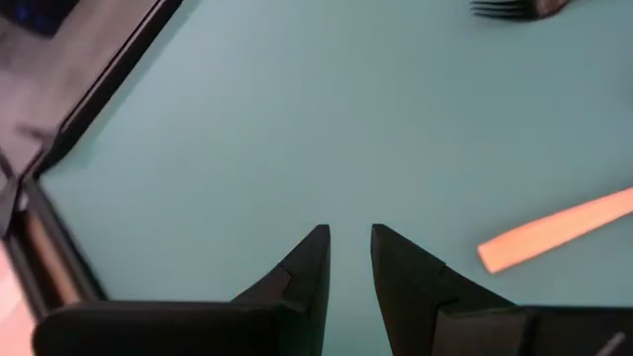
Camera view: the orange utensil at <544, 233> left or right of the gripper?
Right
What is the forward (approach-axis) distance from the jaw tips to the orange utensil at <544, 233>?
Roughly 87 millimeters
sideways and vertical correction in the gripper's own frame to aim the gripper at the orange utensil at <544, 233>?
137 millimeters to the right, then 48 millimeters down
